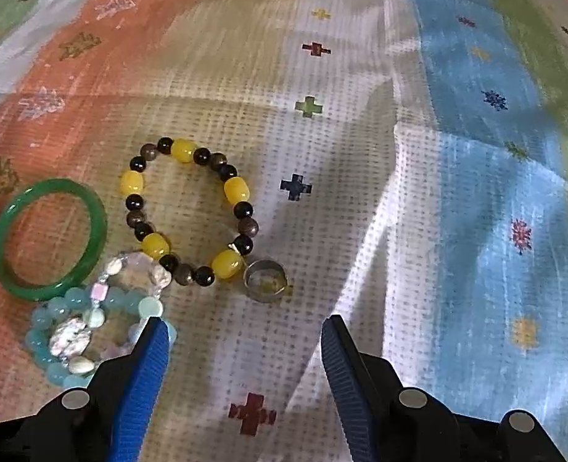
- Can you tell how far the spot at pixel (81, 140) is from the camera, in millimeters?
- 207 millimeters.
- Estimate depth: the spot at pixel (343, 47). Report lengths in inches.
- 10.0 inches.
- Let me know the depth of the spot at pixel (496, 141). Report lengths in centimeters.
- 22.1 centimeters.
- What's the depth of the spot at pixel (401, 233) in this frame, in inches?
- 7.4 inches.
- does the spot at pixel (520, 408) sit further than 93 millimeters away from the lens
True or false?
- True.
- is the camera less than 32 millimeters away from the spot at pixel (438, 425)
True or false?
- False.
